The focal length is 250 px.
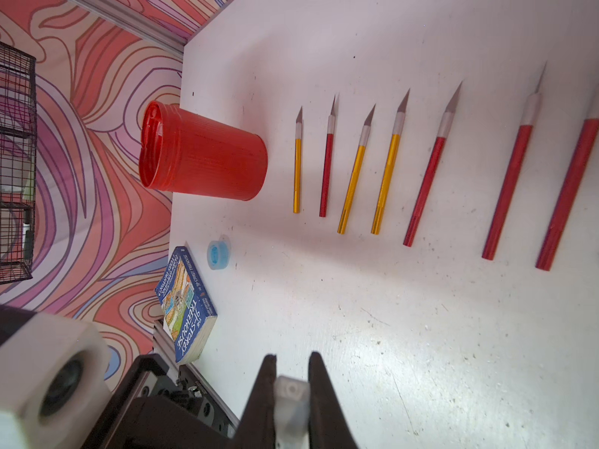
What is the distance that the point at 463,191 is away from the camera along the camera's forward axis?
216 mm

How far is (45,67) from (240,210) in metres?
0.529

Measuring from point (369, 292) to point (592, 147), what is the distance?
0.633 feet

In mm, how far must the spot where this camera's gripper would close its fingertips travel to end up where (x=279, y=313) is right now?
280

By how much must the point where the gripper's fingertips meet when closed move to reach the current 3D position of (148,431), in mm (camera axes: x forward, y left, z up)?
(31, 75, -47)

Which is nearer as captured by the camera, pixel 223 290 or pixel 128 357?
pixel 223 290

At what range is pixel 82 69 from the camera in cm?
56.6

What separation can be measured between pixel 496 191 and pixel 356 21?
0.772 feet

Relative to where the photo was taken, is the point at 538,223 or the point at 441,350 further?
the point at 441,350

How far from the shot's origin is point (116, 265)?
0.645m

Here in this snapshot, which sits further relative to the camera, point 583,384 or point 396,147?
point 396,147

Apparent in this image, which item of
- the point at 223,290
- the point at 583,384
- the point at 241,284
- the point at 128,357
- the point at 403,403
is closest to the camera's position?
the point at 583,384

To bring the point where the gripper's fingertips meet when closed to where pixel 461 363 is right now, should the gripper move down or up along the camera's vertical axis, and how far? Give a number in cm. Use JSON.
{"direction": "down", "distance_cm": 5.8}

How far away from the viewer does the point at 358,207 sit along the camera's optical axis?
283mm

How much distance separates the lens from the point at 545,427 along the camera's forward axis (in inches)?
6.99

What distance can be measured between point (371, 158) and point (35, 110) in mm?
596

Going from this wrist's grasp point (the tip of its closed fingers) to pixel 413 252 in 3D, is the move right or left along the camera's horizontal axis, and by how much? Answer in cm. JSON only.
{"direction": "right", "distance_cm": 10.9}

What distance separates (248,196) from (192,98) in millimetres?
358

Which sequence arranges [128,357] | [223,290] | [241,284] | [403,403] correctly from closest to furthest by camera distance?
[403,403] → [241,284] → [223,290] → [128,357]

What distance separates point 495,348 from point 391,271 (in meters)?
0.095

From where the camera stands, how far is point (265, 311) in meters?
0.386

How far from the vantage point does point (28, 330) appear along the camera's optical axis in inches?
3.39

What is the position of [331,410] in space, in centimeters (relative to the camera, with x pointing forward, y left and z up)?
(6.7, -0.9, -4.6)

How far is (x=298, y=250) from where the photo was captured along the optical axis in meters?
0.345

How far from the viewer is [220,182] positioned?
355 millimetres

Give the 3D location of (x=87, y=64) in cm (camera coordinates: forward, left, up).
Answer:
(57.0, 49.0, 34.4)

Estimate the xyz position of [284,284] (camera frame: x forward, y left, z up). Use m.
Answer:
(0.361, 0.022, -0.080)
